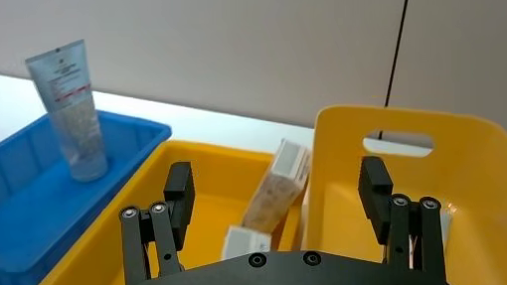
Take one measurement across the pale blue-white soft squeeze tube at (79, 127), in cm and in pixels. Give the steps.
Real span ≈ 15.6 cm
Edge pixels: (54, 50), (96, 178)
Span in the image = √((96 − 54)² + (178 − 50)²) = 135 px
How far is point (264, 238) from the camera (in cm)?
28.6
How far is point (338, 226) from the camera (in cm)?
42.3
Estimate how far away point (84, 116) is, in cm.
43.3
